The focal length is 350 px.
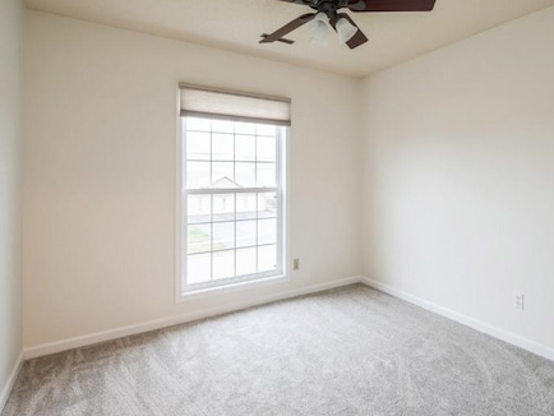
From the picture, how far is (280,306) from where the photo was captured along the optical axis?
354cm

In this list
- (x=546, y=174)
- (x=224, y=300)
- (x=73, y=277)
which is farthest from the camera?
(x=224, y=300)

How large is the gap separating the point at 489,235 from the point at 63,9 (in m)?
3.70

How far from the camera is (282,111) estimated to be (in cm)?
354

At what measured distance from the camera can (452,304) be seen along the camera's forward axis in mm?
3103

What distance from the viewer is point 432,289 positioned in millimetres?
3298

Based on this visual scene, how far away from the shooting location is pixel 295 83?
3.61m

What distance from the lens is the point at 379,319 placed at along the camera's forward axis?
3164 millimetres

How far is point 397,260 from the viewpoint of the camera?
3.68 metres

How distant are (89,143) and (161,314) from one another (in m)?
1.53

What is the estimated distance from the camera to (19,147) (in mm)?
2543

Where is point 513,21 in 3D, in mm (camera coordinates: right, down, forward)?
(1828, -1439, 2368)

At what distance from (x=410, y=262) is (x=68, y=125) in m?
3.27

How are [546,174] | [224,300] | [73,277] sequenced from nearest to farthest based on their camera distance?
[546,174] < [73,277] < [224,300]

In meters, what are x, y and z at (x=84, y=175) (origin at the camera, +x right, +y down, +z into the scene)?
(-1.46, -0.27, 2.83)

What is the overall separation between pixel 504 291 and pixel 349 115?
2402 mm

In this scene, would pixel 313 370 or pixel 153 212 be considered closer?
pixel 313 370

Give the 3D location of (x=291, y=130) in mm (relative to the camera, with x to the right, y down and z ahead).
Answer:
(174, -839, 3645)

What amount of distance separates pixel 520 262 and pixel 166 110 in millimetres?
3126

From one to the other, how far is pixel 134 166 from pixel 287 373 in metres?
1.99

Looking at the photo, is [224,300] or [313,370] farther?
[224,300]

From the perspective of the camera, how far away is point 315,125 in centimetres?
379
